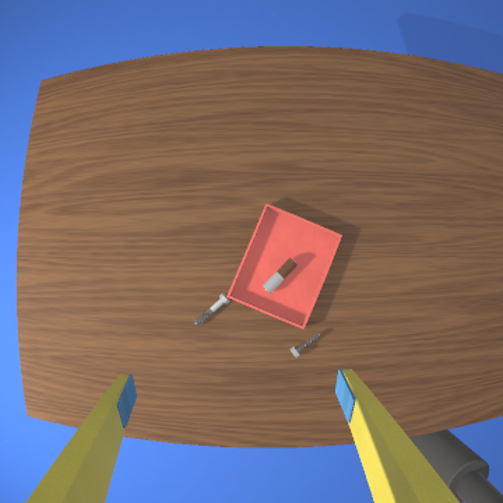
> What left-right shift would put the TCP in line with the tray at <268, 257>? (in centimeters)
Right: 4.7 cm
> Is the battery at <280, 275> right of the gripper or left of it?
Right
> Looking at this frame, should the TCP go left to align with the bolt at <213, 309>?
Yes
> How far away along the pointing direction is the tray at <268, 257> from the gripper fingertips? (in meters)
0.297 m
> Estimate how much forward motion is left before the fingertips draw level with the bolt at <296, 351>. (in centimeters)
24.4 cm
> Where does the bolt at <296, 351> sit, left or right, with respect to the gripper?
Right
